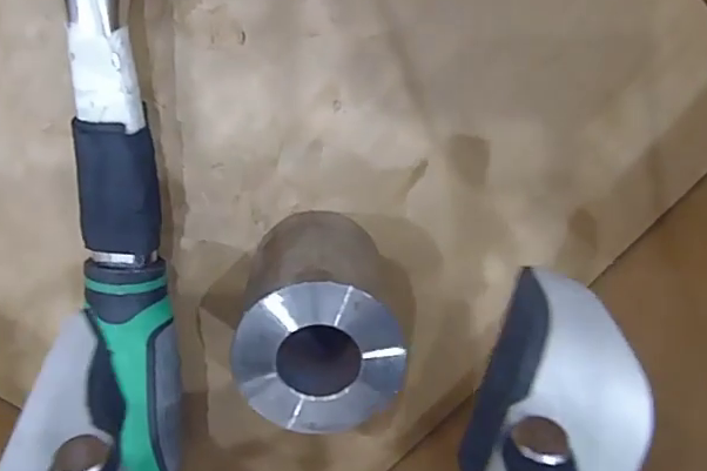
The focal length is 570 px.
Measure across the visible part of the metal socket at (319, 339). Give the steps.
Actual span ≈ 5.8 cm
Opposite edges: (319, 212), (319, 432)
Apparent span = 432 − 212 = 220 px
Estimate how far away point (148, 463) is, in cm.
16.6
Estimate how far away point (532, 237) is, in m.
0.17
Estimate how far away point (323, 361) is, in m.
0.13
